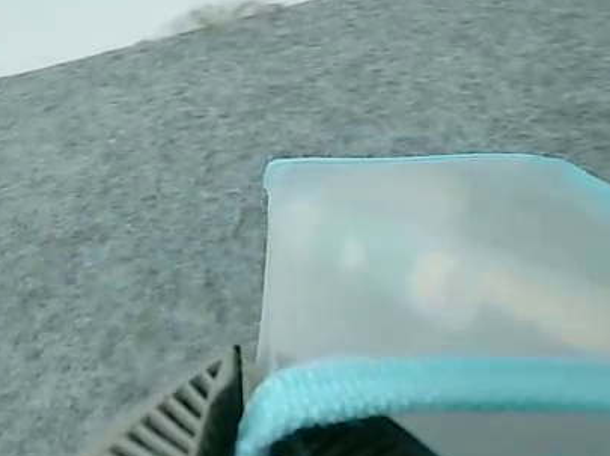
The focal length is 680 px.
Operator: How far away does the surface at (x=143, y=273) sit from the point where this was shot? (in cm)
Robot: 28.8 cm.
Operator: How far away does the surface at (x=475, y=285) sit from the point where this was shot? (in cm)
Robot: 23.7 cm.
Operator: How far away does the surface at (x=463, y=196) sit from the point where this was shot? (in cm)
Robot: 27.7 cm.
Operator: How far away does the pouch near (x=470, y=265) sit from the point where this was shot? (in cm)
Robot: 24.4 cm.
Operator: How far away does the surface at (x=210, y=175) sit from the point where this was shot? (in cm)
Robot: 33.2 cm.
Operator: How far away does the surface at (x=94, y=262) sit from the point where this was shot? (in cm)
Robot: 29.7 cm.
